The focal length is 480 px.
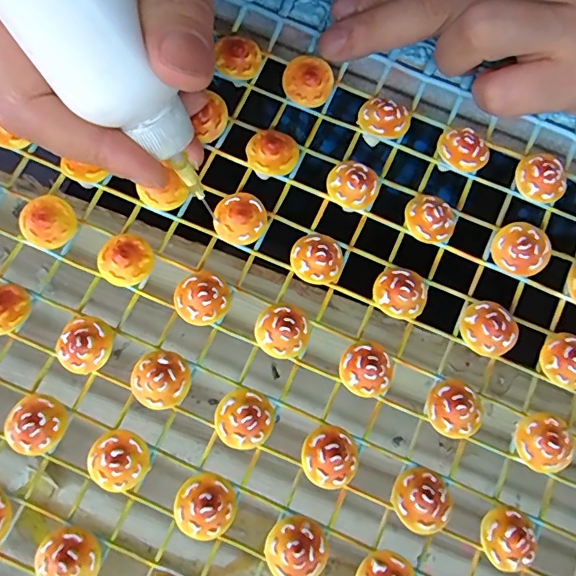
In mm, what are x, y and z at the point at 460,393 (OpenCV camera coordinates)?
(60, 37, 166)

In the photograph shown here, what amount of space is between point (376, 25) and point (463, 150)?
0.190 ft

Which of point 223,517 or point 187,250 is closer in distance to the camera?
point 223,517

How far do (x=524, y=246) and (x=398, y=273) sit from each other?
0.154ft

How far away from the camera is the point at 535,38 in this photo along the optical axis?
0.16 m

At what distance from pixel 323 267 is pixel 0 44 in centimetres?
11.5

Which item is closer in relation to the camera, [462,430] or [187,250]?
[462,430]

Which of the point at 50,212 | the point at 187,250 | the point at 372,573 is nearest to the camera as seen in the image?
the point at 372,573

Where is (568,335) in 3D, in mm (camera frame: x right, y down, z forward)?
(102, 17, 173)

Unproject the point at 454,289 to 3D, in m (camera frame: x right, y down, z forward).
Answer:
(0.064, 0.001, 0.182)

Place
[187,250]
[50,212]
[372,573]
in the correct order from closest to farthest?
[372,573] → [50,212] → [187,250]

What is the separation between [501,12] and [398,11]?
0.04 meters

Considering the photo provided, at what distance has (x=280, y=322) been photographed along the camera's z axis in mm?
169

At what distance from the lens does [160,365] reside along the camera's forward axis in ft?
0.54

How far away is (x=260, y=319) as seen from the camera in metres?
0.17

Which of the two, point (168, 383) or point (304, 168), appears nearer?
point (168, 383)

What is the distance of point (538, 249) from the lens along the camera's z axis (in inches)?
6.93

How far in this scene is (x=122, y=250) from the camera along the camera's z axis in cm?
17.3

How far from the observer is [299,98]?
192 millimetres

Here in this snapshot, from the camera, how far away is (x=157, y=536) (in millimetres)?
184

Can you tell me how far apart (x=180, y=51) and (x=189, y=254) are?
0.343 feet

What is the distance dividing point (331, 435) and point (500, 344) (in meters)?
0.07

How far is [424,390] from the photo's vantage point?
0.642 ft
